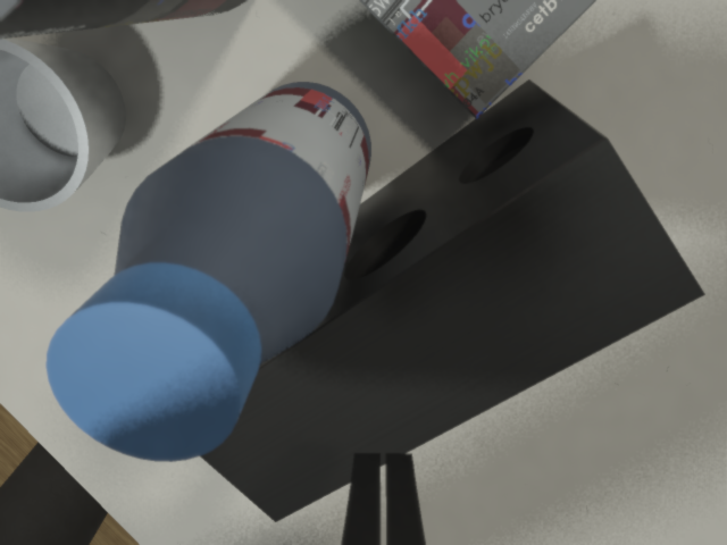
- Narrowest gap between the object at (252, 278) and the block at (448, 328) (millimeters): 5
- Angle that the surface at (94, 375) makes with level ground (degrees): 0
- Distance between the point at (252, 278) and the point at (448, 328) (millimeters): 61
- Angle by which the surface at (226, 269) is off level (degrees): 68
